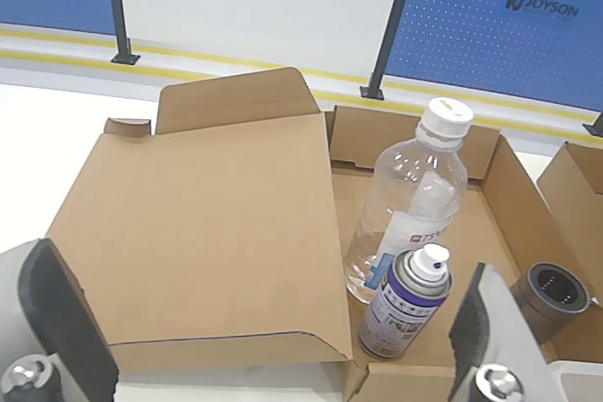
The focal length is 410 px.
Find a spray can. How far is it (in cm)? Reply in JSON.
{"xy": [417, 280], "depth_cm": 26.5}
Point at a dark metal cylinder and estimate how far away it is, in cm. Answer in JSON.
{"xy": [549, 296], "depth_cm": 32.4}
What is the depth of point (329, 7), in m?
2.078
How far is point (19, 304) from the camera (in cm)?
8.2
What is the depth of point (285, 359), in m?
0.254
